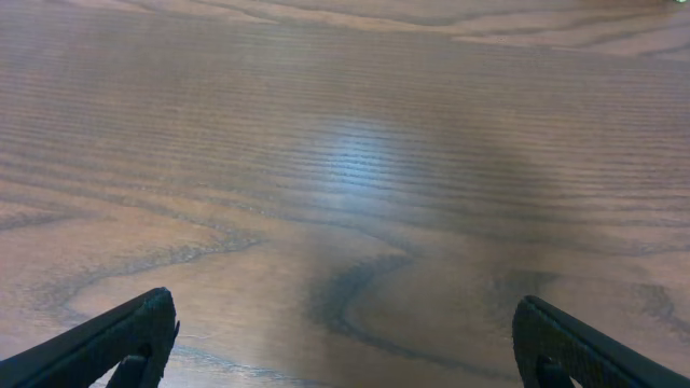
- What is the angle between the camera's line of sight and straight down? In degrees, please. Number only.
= 27
